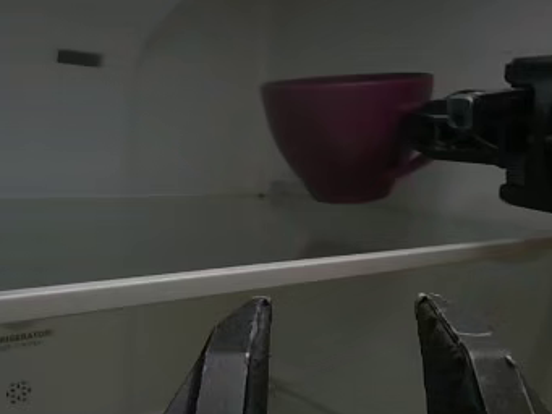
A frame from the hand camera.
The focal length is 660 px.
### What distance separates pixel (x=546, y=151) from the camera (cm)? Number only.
25.6

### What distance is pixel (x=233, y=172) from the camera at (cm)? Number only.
53.7

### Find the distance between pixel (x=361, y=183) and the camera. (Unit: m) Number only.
0.358

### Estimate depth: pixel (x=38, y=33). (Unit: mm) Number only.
431

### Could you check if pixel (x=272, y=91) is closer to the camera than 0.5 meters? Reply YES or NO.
YES

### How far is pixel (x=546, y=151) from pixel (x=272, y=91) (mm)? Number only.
157

